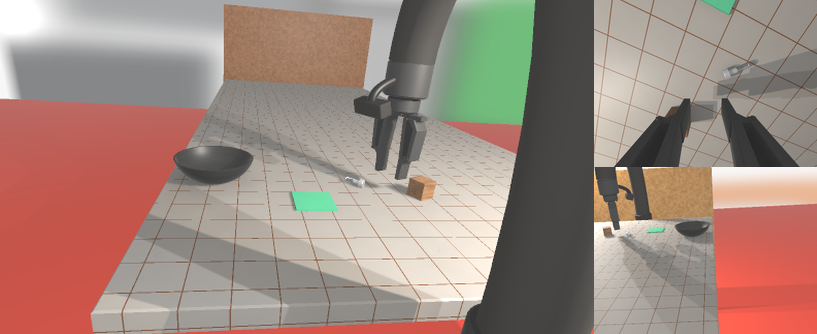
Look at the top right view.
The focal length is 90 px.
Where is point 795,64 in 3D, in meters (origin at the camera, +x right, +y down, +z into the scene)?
(0.132, -0.028, 0.136)

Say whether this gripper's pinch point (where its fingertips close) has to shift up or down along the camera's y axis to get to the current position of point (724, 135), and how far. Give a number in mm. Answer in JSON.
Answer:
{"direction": "down", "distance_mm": 69}

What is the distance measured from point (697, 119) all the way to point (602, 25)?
194 mm

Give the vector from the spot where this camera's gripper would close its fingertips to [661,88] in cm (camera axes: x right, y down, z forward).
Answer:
(-7.2, -2.2, 2.8)

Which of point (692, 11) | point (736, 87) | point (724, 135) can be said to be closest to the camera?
point (692, 11)

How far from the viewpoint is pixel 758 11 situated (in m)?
0.118

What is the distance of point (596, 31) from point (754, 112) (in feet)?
0.876

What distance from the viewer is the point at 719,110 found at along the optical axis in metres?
0.161

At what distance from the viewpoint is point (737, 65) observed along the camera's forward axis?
138 millimetres

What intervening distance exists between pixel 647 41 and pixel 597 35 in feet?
0.231

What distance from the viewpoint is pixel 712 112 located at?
6.40 inches

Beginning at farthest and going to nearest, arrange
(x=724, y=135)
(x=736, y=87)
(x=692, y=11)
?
(x=724, y=135)
(x=736, y=87)
(x=692, y=11)

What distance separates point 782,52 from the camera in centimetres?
13.1

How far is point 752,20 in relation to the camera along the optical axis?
121 mm

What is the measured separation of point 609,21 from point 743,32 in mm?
179

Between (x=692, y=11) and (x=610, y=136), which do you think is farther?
(x=610, y=136)

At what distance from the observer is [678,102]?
0.517ft

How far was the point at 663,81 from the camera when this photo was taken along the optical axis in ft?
0.483

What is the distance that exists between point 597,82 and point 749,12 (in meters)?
0.249

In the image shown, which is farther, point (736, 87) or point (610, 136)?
point (610, 136)

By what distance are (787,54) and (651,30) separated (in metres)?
0.194

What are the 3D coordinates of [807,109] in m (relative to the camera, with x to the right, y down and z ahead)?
(0.172, 0.044, 0.157)

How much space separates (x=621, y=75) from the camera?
146 millimetres

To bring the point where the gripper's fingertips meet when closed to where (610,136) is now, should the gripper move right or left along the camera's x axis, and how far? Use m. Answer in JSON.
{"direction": "left", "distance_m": 0.188}

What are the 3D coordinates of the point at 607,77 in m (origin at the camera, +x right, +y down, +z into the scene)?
(-0.155, -0.009, 0.147)

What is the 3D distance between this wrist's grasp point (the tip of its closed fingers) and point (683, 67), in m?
0.065
